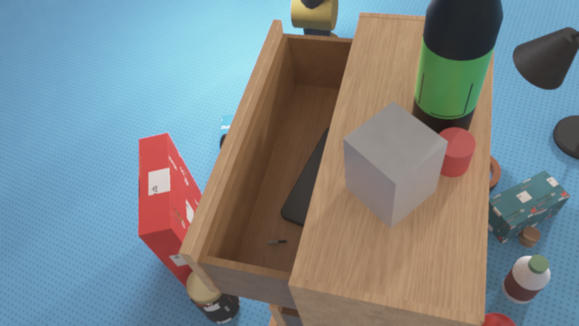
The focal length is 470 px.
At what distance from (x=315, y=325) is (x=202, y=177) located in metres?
0.682

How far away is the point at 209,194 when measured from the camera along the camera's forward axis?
1.611 ft

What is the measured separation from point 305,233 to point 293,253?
13.3cm

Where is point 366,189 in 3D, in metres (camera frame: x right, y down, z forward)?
(0.069, 0.024, 0.424)

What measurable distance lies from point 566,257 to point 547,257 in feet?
0.113

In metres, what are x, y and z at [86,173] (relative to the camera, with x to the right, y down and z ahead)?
(-0.514, 0.025, 1.185)

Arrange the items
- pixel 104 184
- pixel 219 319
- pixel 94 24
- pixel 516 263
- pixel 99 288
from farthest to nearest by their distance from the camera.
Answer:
1. pixel 94 24
2. pixel 104 184
3. pixel 99 288
4. pixel 219 319
5. pixel 516 263

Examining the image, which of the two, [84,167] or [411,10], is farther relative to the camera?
[411,10]

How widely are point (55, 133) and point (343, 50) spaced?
0.960m

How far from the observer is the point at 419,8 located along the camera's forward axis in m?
1.370

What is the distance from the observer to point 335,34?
130.3 centimetres

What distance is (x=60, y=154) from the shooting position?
1.231 metres

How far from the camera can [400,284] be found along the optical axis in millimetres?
403

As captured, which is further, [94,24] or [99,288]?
[94,24]

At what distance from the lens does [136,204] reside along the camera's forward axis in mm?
1114

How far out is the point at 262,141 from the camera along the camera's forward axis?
1.978 ft

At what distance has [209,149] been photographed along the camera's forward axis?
1.177m
